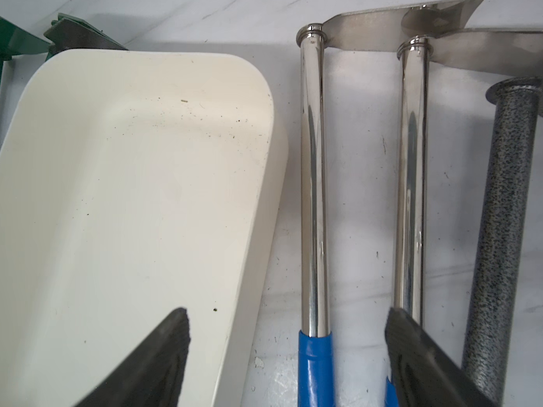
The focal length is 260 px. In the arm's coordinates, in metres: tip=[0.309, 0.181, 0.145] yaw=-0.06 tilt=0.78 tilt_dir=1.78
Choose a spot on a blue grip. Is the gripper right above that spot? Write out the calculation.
Blue grip: pixel (316, 373)
Spot straight below the gripper: (328, 286)
Gap right in the image ~ -0.011 m
Gap up in the image ~ -0.054 m
Image right, in the arm's axes = (cos(yaw), sin(yaw)) = (cos(-0.06), sin(-0.06)) = (0.998, -0.060)
Image up, in the arm's axes = (-sin(yaw), cos(yaw)) = (0.060, 0.998)
Move = gap right * image right + gap up * image up = -0.011 * (0.998, -0.060) + (-0.054) * (0.060, 0.998) = (-0.014, -0.053) m
New position = tip + move = (0.309, 0.181) + (-0.014, -0.053) = (0.295, 0.128) m
Length of the move = sqrt((-0.014)**2 + (-0.053)**2) = 0.055 m
Lined up (within 0.02 m)? 0.055 >= 0.02, so no
